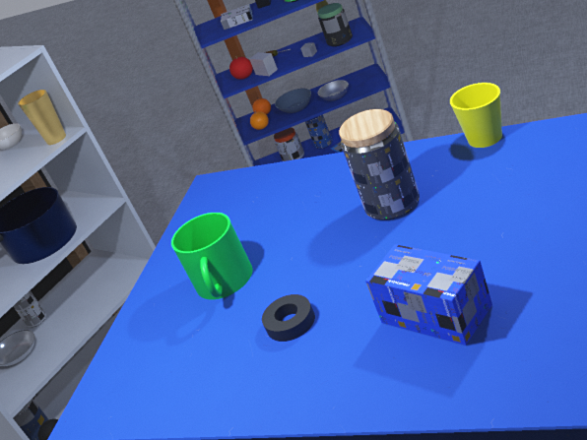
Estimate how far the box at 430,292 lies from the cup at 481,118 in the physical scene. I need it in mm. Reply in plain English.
The Euclidean distance from the cup at 481,118 to the box at 430,292 measures 390 millimetres.
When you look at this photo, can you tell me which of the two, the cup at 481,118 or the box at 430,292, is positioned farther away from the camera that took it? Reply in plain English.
Between the box at 430,292 and the cup at 481,118, the one that lies farther from the camera is the cup.
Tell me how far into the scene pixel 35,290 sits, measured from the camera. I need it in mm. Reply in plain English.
Measured from the camera, pixel 35,290 is 2568 millimetres away.
